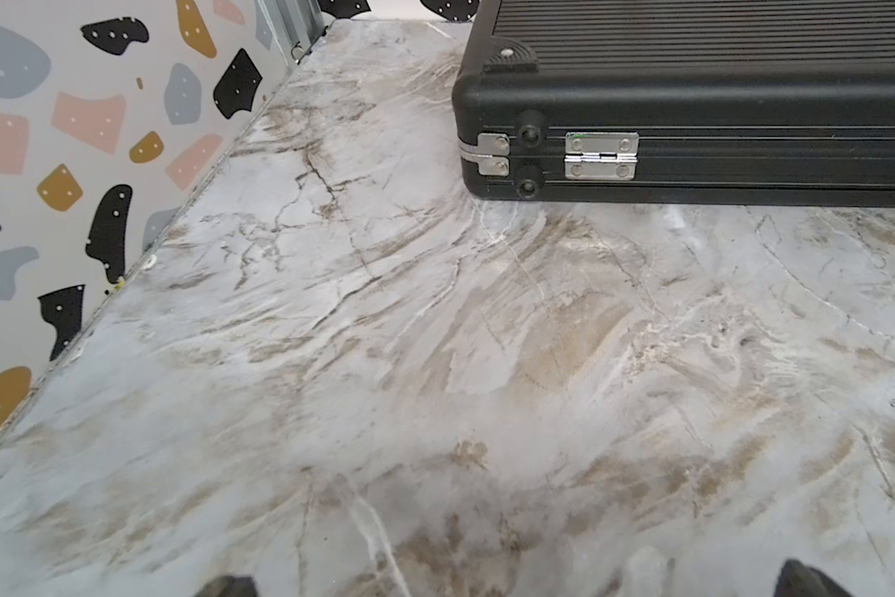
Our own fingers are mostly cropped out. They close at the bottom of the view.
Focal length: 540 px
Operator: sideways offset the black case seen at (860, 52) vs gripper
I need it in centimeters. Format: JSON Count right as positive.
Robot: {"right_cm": 14}
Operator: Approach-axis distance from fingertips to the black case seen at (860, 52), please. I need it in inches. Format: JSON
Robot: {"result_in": 7}
